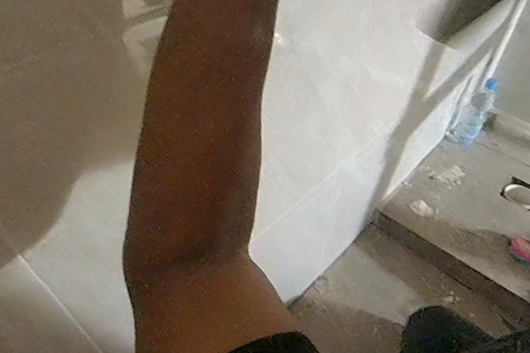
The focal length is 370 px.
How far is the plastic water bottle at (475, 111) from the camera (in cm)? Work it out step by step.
Opposite edges: (494, 78), (457, 142)
Real size ≈ 24.6 cm
Size in the image = √((494 − 457)² + (142 − 78)²) = 74 px
Distance = focal length × real size ÷ size in the image = 370 × 24.6 ÷ 74 = 123.0 cm
